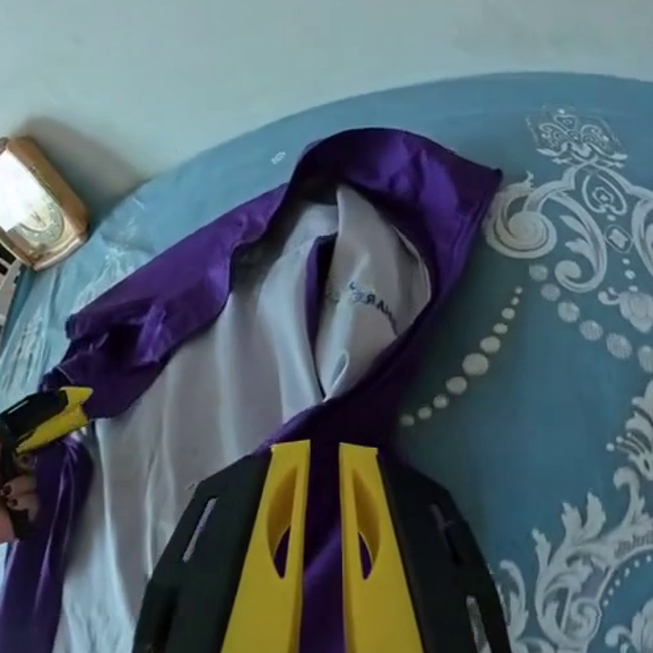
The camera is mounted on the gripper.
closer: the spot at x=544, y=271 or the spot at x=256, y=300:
The spot at x=544, y=271.
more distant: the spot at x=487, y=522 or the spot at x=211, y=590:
The spot at x=487, y=522.
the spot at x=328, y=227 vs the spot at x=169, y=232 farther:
The spot at x=169, y=232.
